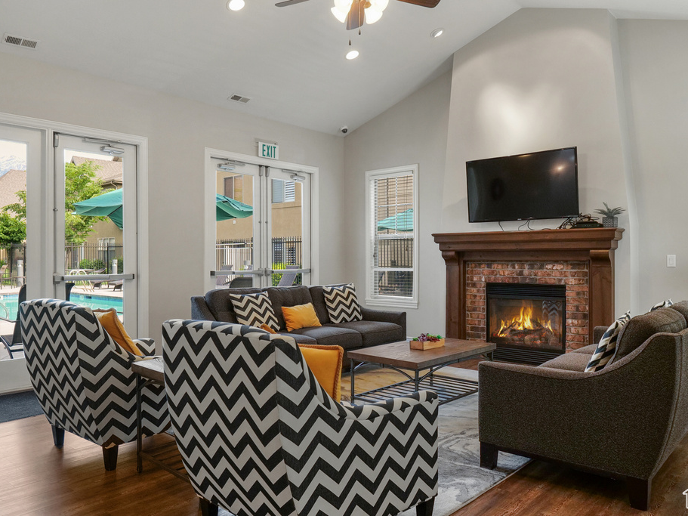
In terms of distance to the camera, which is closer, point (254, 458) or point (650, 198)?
point (254, 458)

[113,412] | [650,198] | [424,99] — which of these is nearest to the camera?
[113,412]

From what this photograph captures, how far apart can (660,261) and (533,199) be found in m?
1.30

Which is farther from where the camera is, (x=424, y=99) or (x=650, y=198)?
(x=424, y=99)

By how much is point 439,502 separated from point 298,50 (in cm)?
444

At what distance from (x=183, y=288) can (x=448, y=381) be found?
2.93 m

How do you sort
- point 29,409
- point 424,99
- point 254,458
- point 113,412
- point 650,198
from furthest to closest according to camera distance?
point 424,99 > point 650,198 > point 29,409 > point 113,412 > point 254,458

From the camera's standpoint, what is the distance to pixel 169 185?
5.60 metres

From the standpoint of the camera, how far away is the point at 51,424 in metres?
3.35

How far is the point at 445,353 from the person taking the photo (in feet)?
13.0

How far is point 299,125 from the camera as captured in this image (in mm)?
6990

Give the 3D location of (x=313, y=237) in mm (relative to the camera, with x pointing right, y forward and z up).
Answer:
(-421, 7241, 276)

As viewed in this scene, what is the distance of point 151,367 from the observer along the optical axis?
2625 mm

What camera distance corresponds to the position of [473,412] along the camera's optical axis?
3.94m

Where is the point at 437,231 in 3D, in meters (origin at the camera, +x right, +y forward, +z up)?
(1.18, 6.77, 0.33)

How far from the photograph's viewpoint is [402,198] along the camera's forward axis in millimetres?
7098

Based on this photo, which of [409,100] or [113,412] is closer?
[113,412]

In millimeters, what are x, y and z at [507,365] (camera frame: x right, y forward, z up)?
(858, 2832, -562)

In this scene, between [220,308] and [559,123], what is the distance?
3822mm

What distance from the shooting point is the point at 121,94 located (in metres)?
5.20

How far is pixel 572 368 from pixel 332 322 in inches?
116

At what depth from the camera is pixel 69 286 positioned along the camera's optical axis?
489 centimetres

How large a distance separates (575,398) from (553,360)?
1.05 metres
